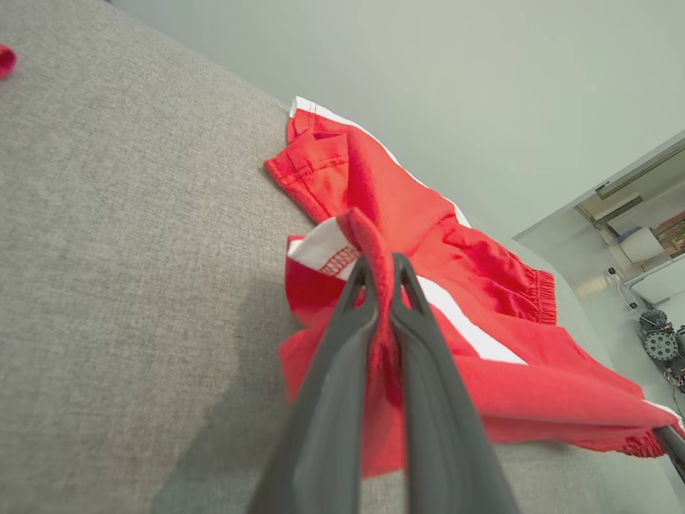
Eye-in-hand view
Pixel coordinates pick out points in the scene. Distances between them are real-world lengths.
Q1. The point at (23, 225) to the point at (332, 236), how far? Use a full sentence.
A1. The point at (332, 236) lies at a distance from the point at (23, 225) of about 9.9 cm.

Q2. What is the depth separation between the point at (23, 225) and the point at (458, 228), the farther of the two? Use a full sentence.
A2. Relative to the point at (23, 225), the point at (458, 228) is further back by 18.0 cm.

Q3. I want to know how far the point at (367, 120) is from the camera. Use a full sentence.
A3. Measured from the camera, the point at (367, 120) is 58.2 cm away.

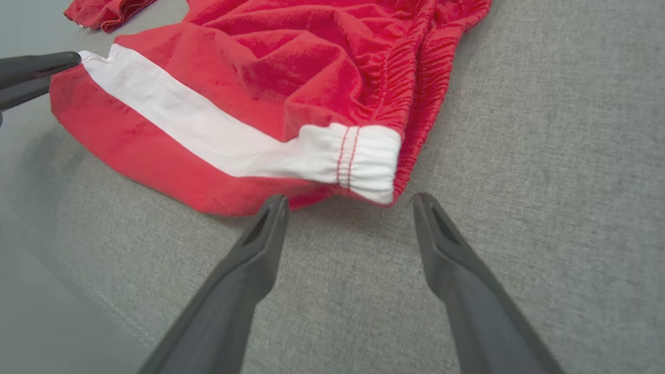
Q4. The point at (146, 194) to the point at (437, 338), how far? Use a full sentence.
A4. The point at (437, 338) lies at a distance from the point at (146, 194) of about 18.2 cm.

Q5. What is the depth separation between the point at (437, 338) and the point at (135, 328), the farther of the two? Use a full sentence.
A5. Relative to the point at (437, 338), the point at (135, 328) is further back by 6.5 cm.

Q6. I want to know how far the point at (146, 194) is from the camera. Use a full sentence.
A6. Measured from the camera, the point at (146, 194) is 19.9 cm away.

